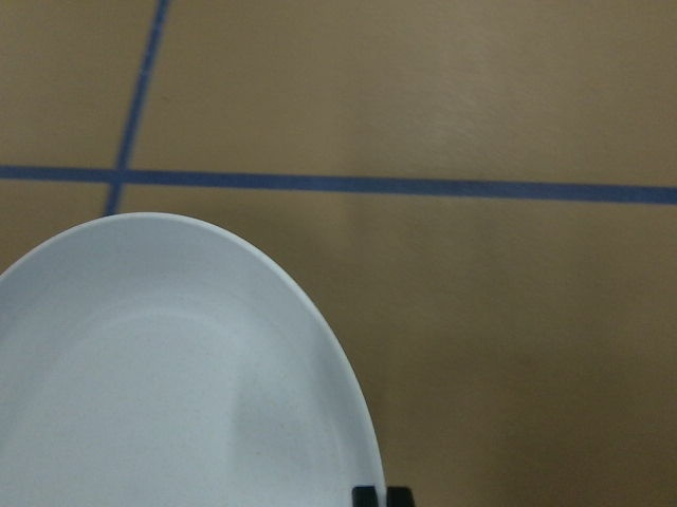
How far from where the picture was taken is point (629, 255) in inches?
9.87

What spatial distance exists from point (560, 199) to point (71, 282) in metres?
0.24

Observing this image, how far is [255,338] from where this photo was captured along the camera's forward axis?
0.651ft

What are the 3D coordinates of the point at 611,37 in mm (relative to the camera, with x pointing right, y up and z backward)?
(160, 127, -287)

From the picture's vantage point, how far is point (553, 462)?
226mm

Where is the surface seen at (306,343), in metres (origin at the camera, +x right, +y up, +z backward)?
(-0.013, -0.035, -0.184)

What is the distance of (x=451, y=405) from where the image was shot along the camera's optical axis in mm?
240

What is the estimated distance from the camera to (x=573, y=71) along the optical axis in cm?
28.4

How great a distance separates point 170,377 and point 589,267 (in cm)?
21.0

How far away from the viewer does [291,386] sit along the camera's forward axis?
19.1 centimetres

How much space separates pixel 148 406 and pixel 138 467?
0.083 ft

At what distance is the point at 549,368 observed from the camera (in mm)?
239

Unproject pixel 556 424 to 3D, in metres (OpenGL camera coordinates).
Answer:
(0.103, -0.082, -0.231)

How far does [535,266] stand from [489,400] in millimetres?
73

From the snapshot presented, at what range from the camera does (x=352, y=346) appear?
0.834 feet

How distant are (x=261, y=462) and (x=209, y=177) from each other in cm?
17.5

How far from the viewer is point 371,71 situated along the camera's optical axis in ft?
1.00

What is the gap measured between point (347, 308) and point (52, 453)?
151 millimetres

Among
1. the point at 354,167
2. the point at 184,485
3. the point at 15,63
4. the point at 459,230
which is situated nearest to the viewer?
the point at 184,485

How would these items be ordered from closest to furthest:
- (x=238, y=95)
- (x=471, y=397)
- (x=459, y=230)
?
(x=471, y=397), (x=459, y=230), (x=238, y=95)

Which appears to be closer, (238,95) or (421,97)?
(421,97)

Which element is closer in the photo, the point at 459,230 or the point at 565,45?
the point at 459,230
